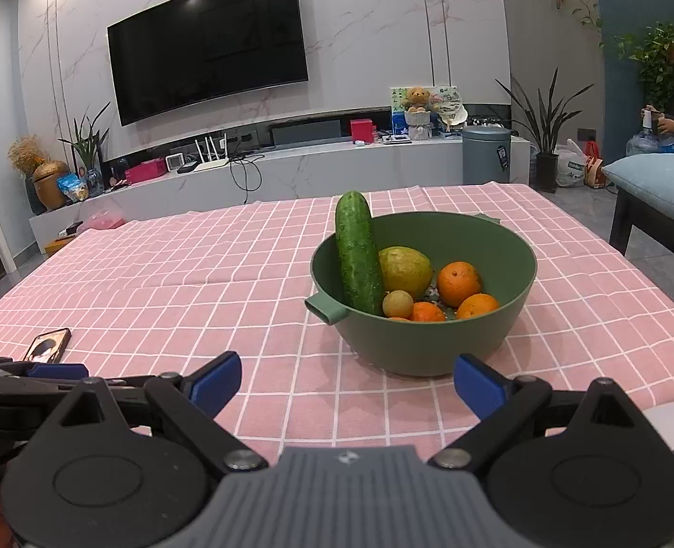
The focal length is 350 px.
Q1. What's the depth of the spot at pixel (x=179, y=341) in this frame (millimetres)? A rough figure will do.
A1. around 362 mm

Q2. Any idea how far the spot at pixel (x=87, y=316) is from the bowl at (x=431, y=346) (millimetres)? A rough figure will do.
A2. around 478 mm

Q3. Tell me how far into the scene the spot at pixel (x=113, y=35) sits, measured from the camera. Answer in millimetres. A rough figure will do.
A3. around 1458 mm

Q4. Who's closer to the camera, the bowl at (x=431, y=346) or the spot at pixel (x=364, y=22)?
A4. the bowl at (x=431, y=346)

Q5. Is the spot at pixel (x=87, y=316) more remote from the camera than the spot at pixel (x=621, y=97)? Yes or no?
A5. no

